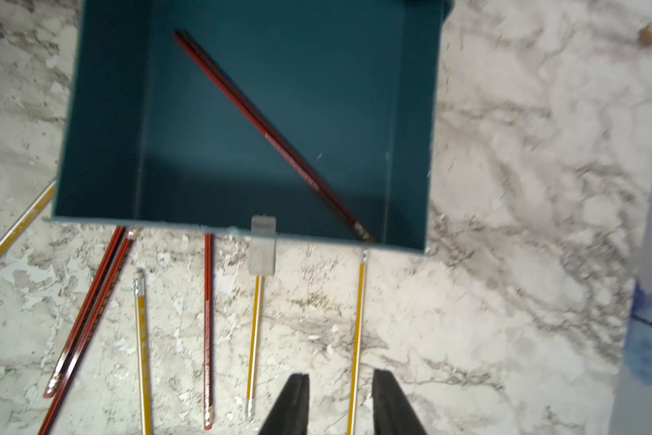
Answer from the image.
What is the fingertip distance to the marble located at column 507, row 207? I need it in centimetres.
=> Distance is 30.9 centimeters.
